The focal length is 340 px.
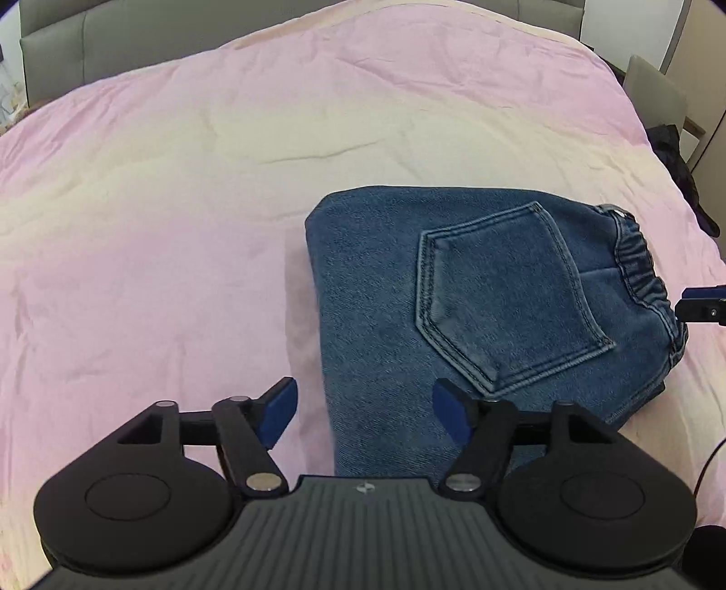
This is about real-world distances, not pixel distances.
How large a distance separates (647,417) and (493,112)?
54.3 cm

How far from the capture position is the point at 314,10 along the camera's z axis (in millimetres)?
639

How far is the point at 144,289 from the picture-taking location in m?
0.286

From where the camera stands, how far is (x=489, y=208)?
28.4cm

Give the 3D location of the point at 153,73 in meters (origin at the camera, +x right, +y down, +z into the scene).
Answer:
(-0.462, -0.494, 0.505)

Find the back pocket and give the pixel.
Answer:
(504, 295)

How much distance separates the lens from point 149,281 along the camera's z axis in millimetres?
292

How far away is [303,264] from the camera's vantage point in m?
0.315

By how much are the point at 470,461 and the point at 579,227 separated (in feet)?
1.010

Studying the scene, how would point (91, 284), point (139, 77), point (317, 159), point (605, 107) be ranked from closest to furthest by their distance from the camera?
point (91, 284) < point (317, 159) < point (139, 77) < point (605, 107)

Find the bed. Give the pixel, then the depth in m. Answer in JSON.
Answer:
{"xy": [182, 227], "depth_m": 0.330}

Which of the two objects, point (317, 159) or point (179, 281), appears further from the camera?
point (317, 159)

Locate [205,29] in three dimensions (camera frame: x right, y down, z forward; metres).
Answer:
(-0.417, -0.705, 0.597)

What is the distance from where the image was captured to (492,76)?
56.6 cm

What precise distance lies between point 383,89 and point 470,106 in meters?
0.160

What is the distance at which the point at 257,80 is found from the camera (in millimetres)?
506

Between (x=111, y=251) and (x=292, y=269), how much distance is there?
8.87 inches

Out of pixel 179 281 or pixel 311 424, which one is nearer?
pixel 311 424

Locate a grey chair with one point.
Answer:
(653,91)

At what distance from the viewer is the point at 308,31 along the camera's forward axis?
61.5cm

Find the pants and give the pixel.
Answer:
[481, 318]
